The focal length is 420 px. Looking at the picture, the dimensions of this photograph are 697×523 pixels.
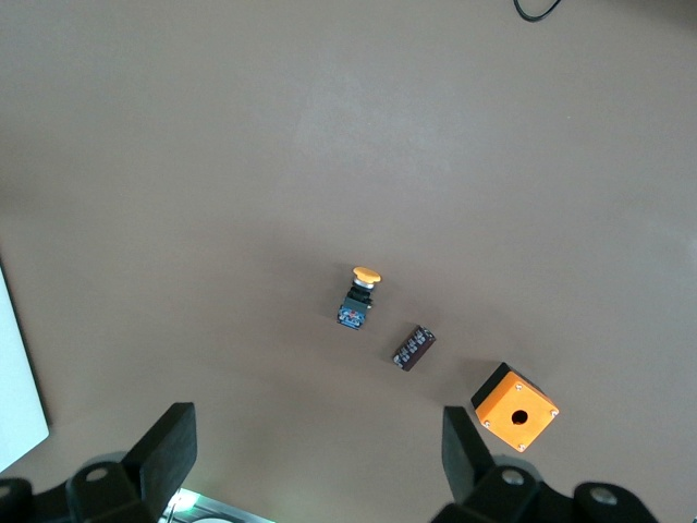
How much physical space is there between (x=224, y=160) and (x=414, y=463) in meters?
0.52

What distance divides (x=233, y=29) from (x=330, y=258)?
32.6cm

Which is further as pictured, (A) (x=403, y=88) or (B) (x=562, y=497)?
(A) (x=403, y=88)

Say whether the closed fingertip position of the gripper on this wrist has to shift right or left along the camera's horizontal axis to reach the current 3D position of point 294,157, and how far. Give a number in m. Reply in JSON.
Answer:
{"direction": "left", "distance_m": 0.066}

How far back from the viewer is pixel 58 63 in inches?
22.19

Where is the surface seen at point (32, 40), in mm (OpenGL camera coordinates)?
(-427, 298, -560)

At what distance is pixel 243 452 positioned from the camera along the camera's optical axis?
652 millimetres

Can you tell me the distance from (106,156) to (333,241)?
0.34 meters

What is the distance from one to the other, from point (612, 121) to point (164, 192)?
1.983 ft

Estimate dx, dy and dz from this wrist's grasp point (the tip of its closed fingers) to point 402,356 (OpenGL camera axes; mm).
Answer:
(82, -71, -424)

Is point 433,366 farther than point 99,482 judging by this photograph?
Yes

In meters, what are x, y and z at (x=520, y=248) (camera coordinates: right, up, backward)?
(0.230, 0.019, -0.573)

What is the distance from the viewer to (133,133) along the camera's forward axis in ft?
1.89

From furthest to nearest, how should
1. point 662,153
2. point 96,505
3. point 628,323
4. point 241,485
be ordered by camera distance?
point 241,485, point 628,323, point 662,153, point 96,505

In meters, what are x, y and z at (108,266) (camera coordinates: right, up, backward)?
(-0.355, -0.005, -0.611)

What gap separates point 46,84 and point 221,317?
1.304 feet

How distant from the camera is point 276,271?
1.963ft

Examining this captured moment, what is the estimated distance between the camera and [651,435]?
2.000 feet

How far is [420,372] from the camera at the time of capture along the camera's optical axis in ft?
2.01

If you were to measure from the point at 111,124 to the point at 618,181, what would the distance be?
686 millimetres

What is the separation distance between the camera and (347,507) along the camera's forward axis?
65.9 cm

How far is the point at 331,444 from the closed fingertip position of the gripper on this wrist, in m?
0.52

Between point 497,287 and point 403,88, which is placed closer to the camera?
point 403,88

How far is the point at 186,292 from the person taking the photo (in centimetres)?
61.2

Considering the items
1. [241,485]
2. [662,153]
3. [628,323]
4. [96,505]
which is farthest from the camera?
[241,485]

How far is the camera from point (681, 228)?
0.56 m

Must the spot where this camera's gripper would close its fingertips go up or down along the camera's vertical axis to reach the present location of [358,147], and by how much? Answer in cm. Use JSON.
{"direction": "up", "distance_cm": 21.4}
